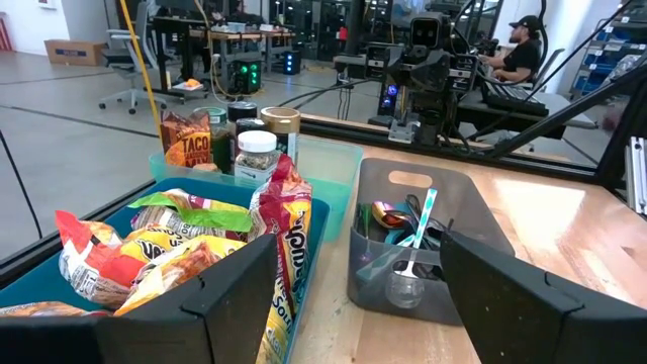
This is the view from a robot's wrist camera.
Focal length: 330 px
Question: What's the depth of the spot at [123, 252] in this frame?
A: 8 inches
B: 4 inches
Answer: A

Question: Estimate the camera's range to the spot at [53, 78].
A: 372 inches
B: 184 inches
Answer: B

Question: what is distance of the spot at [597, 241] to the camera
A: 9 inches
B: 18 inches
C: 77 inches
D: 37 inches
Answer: B

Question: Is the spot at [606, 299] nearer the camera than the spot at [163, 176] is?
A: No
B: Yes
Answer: B

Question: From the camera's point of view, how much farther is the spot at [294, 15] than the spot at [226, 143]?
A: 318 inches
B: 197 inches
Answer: B

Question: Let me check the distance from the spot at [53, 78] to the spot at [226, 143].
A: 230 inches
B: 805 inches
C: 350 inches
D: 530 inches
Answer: A

